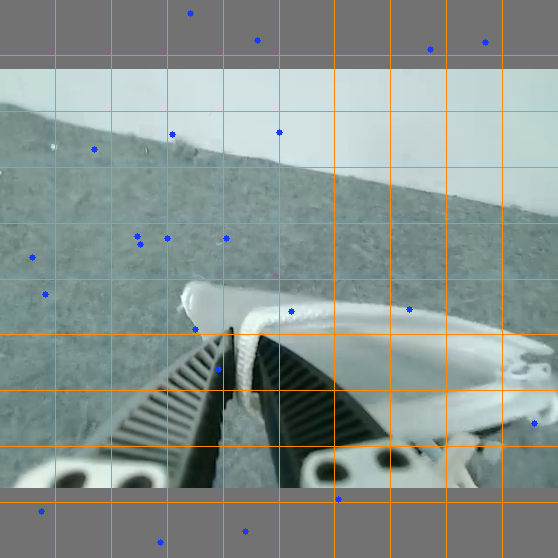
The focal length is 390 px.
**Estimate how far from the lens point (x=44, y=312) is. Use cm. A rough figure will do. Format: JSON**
{"result_cm": 32}

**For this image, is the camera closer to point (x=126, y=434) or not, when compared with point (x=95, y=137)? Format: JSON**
{"result": true}

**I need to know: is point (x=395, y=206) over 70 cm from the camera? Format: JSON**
{"result": false}

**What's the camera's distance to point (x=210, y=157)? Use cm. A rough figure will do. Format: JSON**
{"result_cm": 44}

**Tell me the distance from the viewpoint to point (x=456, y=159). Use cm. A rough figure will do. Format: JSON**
{"result_cm": 44}

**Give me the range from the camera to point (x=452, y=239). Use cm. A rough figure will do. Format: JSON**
{"result_cm": 40}

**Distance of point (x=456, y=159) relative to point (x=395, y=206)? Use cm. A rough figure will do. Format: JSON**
{"result_cm": 10}

